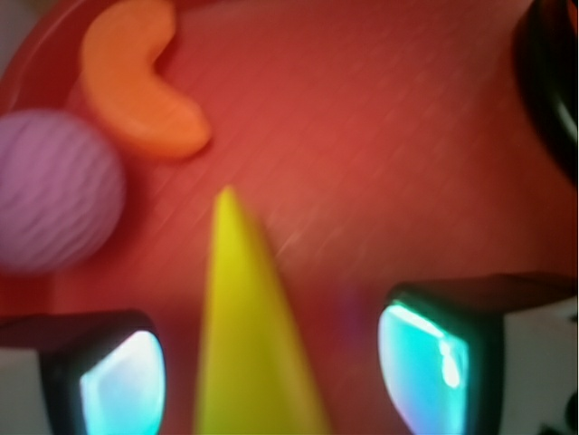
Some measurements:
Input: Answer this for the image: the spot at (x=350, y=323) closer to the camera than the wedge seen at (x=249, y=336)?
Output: no
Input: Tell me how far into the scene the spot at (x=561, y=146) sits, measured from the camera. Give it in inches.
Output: 3.0 in from the camera.
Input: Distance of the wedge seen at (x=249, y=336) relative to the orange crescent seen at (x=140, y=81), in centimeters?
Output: Straight line: 7.8 cm.
